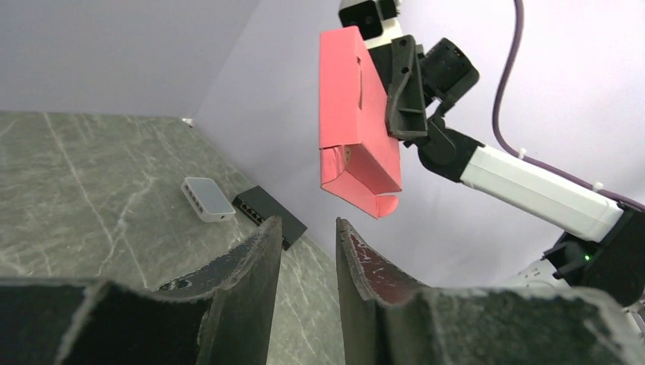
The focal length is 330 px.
Between the spot at pixel (83, 109) and the box seen at (354, 129), how far is it? No need to be exact.
It comes to 67 cm.

How far does the box seen at (354, 129) lie from the point of view of this shot? No need to be exact.
About 19 cm from the camera.

I'd like to know the distance between the spot at pixel (519, 133) and the spot at pixel (481, 123). No need to be exact.
8 cm or so.

Does the spot at pixel (47, 59) appear closer to the camera than the spot at pixel (481, 123) in this picture? Answer yes or no.
Yes

What's the camera depth reading for the spot at pixel (83, 109)? No need to be exact.
Estimated at 63 cm.

what's the gap in depth from the spot at pixel (369, 110) to the spot at pixel (519, 133)
No need to be exact.
Depth difference is 48 cm.

